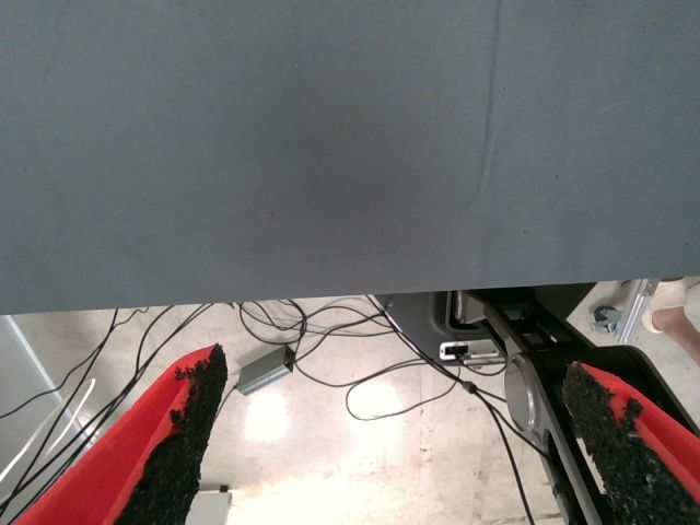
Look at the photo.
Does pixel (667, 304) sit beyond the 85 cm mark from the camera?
Yes
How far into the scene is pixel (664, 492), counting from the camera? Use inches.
2.6 in
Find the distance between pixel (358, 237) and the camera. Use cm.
26.7 cm
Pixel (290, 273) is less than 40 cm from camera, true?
Yes
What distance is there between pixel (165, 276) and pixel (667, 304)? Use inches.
57.6 in
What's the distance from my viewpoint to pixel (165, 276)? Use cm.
27.7 cm
